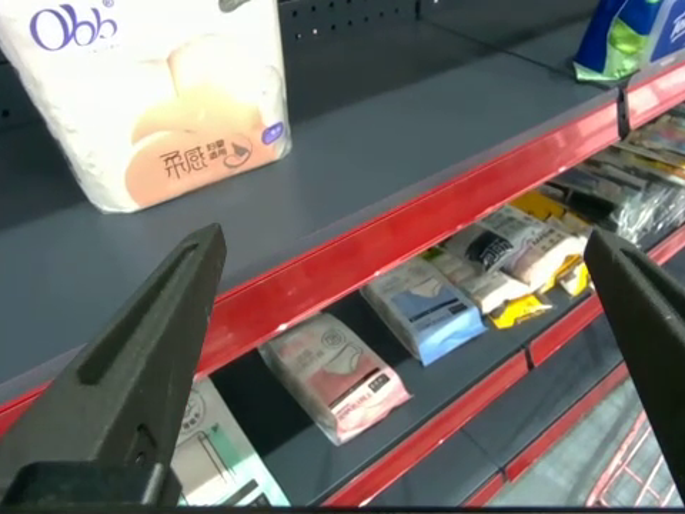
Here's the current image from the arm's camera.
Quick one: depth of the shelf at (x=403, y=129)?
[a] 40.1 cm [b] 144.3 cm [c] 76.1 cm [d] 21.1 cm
a
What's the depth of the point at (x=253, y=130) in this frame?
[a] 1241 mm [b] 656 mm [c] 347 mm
c
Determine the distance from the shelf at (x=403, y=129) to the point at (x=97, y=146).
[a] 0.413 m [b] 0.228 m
b
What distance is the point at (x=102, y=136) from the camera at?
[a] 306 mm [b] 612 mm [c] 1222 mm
a
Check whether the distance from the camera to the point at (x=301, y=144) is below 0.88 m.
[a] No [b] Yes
b
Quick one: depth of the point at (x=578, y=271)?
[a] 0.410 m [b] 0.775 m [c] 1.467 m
b
